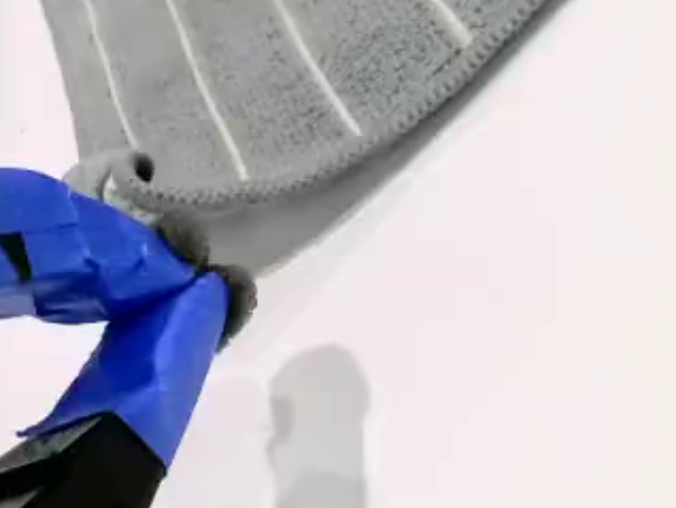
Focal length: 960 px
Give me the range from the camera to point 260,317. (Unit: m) Depth: 0.181 m.
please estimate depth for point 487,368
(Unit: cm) About 14.4 cm from the camera.
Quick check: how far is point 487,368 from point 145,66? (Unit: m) Just about 0.131 m.
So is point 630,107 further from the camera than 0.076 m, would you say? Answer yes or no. yes
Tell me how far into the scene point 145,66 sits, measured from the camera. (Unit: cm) Looks like 23.5 cm.
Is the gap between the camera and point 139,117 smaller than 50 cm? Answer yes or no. yes
